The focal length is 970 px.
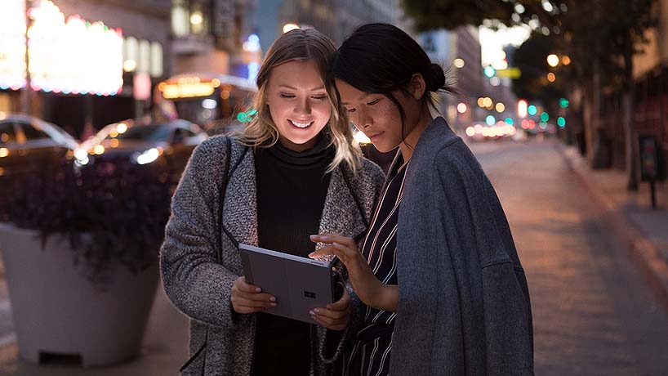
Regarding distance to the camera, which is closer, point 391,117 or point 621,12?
point 391,117

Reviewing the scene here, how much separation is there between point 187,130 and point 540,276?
46.8 feet

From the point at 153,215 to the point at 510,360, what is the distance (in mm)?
4136

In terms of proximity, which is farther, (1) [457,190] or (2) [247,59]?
(2) [247,59]

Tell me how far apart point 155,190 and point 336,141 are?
3368 mm

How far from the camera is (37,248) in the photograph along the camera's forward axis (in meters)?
5.84

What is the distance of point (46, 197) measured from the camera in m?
5.90

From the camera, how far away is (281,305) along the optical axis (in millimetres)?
2619

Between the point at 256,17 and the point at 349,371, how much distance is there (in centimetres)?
7588

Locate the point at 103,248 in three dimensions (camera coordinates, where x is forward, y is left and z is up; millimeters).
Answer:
(5816, 1385, -365)

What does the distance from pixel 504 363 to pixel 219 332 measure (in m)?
0.99

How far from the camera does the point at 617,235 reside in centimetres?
1426

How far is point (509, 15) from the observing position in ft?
97.6

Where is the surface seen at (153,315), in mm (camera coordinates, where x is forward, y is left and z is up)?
(7930, 1480, -1039)

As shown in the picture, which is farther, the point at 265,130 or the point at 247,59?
the point at 247,59

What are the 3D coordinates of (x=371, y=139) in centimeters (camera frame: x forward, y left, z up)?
(250, -10, 13)

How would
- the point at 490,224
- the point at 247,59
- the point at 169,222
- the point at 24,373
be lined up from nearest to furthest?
the point at 490,224
the point at 169,222
the point at 24,373
the point at 247,59

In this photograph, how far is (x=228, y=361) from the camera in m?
2.88

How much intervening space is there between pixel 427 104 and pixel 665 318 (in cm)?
643

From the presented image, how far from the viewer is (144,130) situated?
74.7ft

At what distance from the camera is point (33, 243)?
19.1 ft

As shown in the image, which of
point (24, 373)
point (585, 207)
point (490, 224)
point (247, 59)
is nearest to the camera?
point (490, 224)

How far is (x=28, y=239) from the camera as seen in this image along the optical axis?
5820mm
